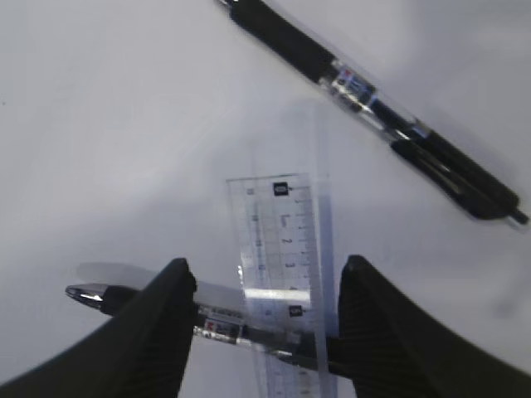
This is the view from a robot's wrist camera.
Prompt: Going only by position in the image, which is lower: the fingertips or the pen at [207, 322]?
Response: The pen at [207, 322] is lower in the image.

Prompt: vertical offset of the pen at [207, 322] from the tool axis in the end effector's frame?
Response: Shift 46 millimetres down.

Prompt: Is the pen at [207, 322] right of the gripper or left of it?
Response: Left, as far as I can tell.

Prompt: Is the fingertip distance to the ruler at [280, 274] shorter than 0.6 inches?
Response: No.

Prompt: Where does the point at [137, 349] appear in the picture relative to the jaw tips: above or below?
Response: In the picture, the point at [137, 349] is below the jaw tips.

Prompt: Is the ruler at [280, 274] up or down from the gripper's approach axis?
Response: You'd move down.

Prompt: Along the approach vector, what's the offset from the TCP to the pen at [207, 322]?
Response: Around 28 millimetres forward.

